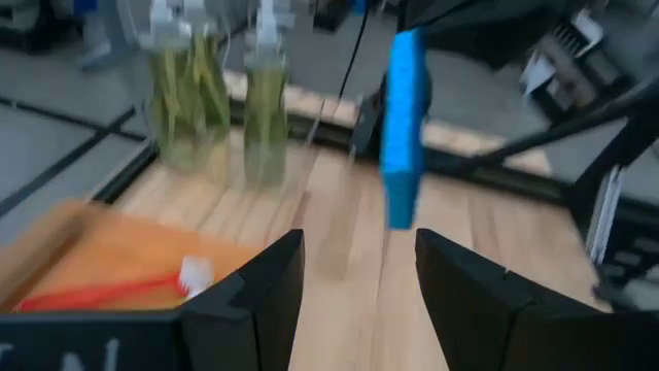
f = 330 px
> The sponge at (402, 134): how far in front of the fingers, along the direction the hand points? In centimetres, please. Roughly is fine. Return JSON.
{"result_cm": 5}
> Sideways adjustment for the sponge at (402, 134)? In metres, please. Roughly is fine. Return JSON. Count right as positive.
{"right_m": 0.02}
